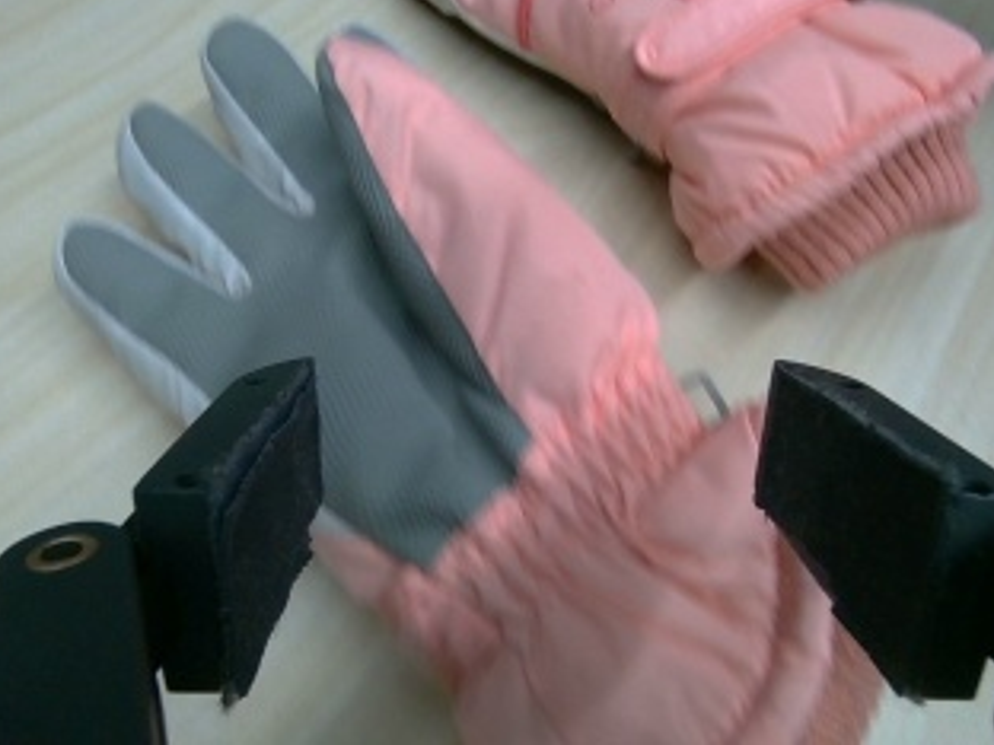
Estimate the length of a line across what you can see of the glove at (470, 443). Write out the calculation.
Actual size: about 8.5 cm
Edge pixels: (333, 569), (639, 291)
Size in pixels = sqrt((639 - 333)^2 + (569 - 291)^2) = 413 px
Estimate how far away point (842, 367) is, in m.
0.196
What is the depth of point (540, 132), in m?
0.229
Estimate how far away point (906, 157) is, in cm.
16.9
